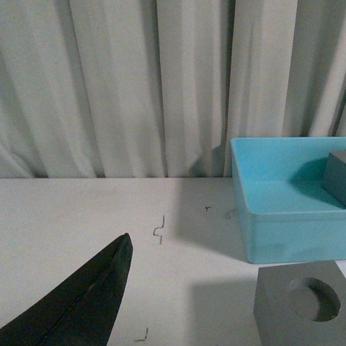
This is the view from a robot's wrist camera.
1. What left-right shift would put the TCP in line with the blue box located at (311, 232)?
4.7 in to the right
2. Determine the axial distance between the fingertips and the blue box located at (311, 232).
about 8.7 in
